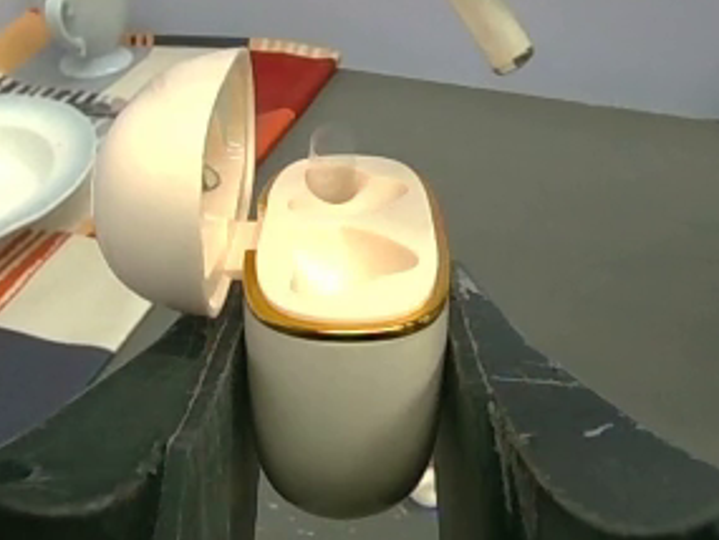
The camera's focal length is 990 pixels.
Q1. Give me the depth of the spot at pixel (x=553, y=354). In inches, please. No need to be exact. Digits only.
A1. 22

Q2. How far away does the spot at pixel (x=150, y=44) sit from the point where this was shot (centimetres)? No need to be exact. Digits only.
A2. 90

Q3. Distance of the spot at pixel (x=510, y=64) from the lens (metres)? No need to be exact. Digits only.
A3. 0.12

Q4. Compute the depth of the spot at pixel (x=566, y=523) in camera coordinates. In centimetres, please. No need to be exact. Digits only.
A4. 6

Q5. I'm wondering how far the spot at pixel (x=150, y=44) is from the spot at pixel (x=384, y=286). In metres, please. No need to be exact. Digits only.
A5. 0.84

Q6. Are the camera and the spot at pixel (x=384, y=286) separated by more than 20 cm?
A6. no

